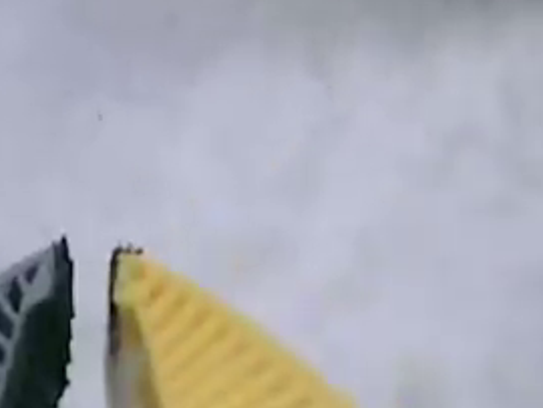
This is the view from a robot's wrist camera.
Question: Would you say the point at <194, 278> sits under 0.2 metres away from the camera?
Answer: Yes.

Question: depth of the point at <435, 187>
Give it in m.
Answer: 0.174 metres.

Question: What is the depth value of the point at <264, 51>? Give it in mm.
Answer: 182 millimetres.

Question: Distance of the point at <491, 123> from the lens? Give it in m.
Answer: 0.178 metres.

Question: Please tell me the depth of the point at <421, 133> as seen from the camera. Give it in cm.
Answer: 17.7 centimetres.

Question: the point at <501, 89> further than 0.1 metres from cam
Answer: Yes.

